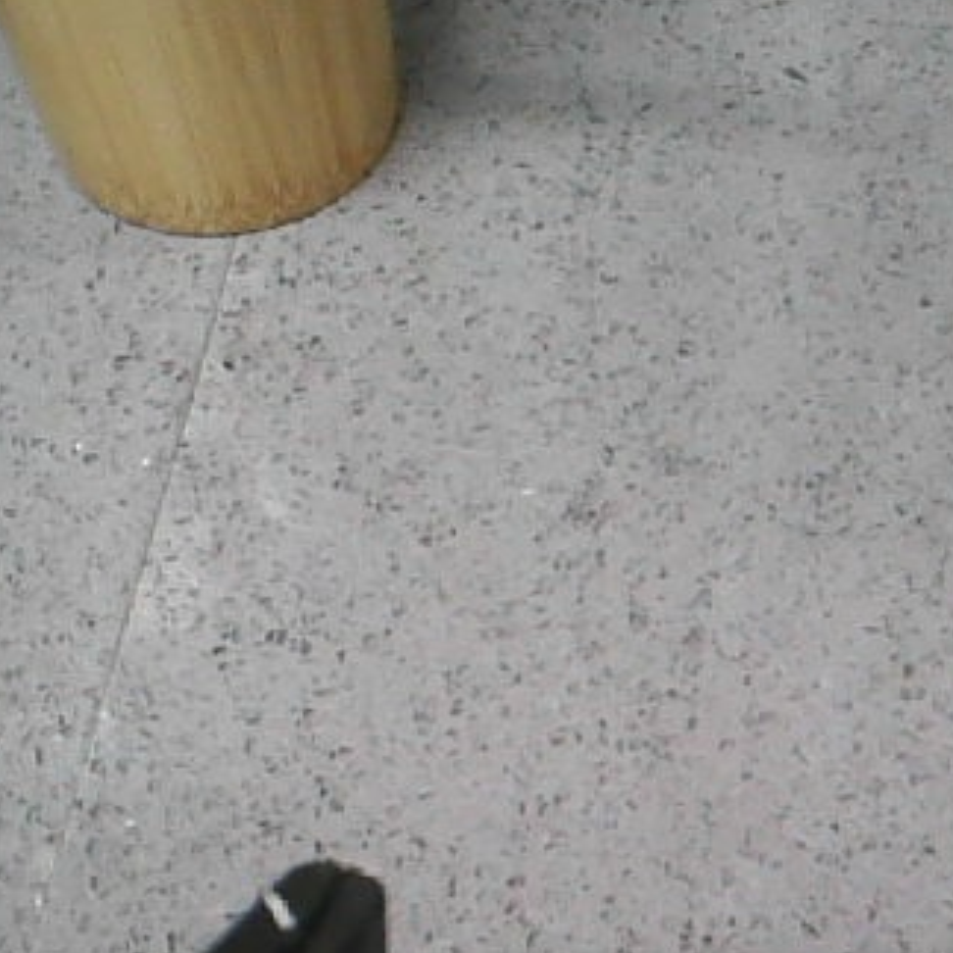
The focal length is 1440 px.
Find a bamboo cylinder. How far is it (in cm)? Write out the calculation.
Position in the image: (198, 33)
Endpoints: (19, 61), (392, 61)
Size in the image = 392 - 19 = 373 px
True size: about 7.6 cm
Distance from the camera = focal length * true size / size in the image = 1440 * 7.6 / 373 = 29.3 cm
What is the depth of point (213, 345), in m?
0.311
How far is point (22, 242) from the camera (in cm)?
32.4
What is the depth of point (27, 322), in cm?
31.4
